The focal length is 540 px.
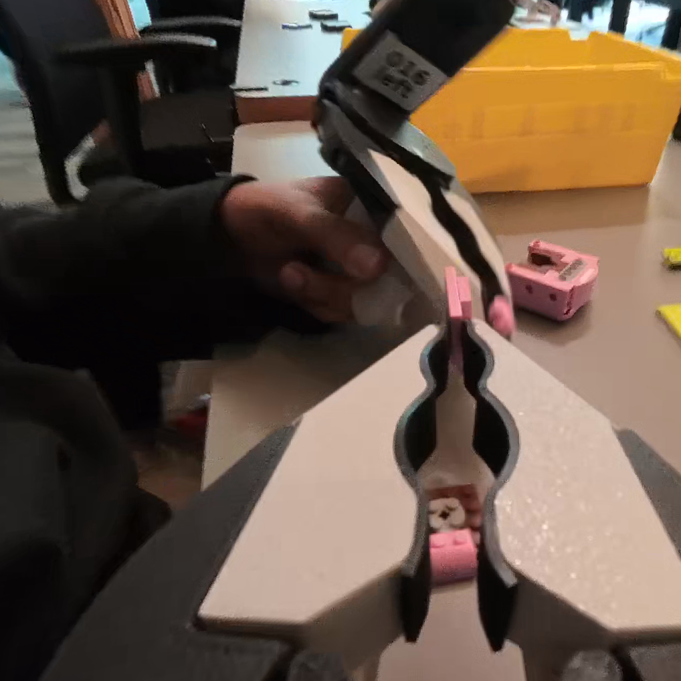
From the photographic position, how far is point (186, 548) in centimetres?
7.7

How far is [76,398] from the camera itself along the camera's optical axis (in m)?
0.294

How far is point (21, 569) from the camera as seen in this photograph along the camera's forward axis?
0.174 m

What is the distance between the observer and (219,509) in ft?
0.272

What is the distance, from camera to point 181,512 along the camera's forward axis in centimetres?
8.4

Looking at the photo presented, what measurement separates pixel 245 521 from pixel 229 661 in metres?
0.020

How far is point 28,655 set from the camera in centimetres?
17.8

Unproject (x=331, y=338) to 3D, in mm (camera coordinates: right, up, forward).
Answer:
(0, 0, 318)

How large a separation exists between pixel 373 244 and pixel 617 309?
6.86 inches

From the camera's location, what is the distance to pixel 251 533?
7.8 cm

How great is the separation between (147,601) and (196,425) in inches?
12.74

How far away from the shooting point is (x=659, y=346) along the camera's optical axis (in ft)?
0.916

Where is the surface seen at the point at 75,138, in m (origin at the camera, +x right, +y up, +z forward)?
(-0.465, 0.372, 1.175)

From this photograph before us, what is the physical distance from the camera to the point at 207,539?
0.078 m

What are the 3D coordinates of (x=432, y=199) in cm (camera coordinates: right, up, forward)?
(4.8, 6.7, 26.2)
